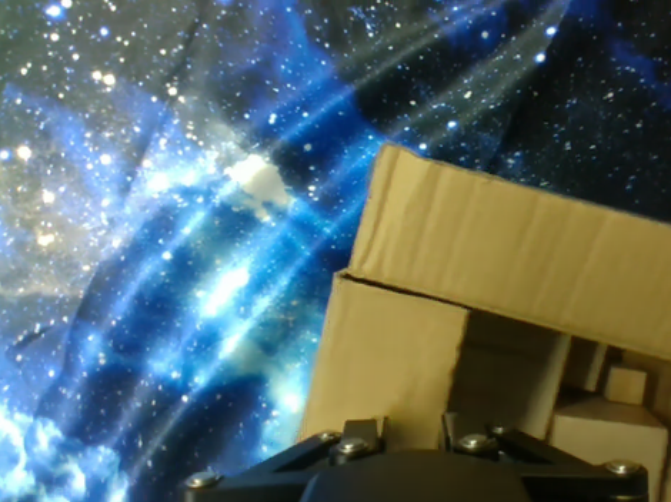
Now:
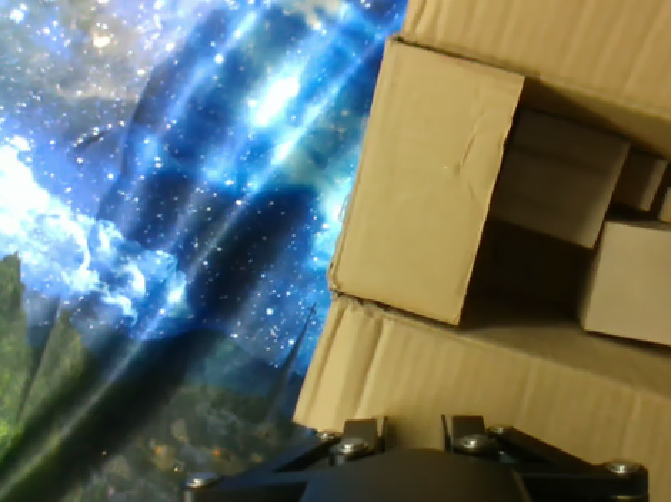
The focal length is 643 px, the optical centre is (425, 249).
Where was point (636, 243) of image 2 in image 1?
[585, 433]
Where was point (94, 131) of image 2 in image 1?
[36, 328]
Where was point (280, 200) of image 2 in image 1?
[228, 392]
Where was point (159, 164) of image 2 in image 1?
[102, 360]
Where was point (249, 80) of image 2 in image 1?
[197, 272]
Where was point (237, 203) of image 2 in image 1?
[183, 399]
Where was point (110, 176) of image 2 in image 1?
[51, 373]
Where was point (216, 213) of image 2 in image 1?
[161, 408]
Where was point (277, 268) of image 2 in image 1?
[224, 460]
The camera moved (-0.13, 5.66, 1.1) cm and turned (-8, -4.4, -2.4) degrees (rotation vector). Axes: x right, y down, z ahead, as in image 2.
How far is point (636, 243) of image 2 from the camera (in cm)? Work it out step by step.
Same point in image 1: (585, 433)
Lens distortion: small
With the camera's turn undone = (585, 433) rotated by (8, 4.4, 2.4) degrees = (627, 349)
Shift in y = 349 - 243 = 106 px
Pixels from centre = 349 - 249 = 100 px
Depth = (focal length * move down - pixels from centre * move ahead) / shift = (643 * 5.66 - 100 * 1.1) / 106 = (3639.38 - 110) / 106 = 3529.38 / 106 = 33.3 cm
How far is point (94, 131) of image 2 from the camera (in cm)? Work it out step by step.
Same point in image 1: (36, 328)
Lens distortion: small
With the camera's turn undone = (36, 328) rotated by (8, 4.4, 2.4) degrees = (102, 222)
Shift in y = 222 - 131 = 91 px
Pixels from centre = 222 - 249 = -27 px
Depth = (focal length * move down - pixels from centre * move ahead) / shift = (643 * 5.66 - (-27) * 1.1) / 91 = (3639.38 - (-29.7)) / 91 = 3669.08 / 91 = 40.3 cm
